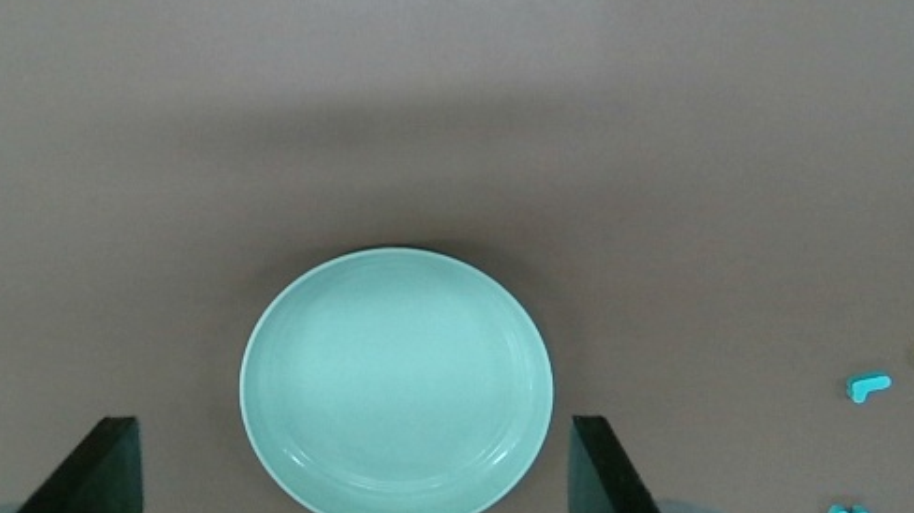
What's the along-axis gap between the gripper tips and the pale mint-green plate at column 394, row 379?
0.305 m.
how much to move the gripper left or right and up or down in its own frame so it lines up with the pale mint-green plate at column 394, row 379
Right 0.004 m and down 0.111 m.
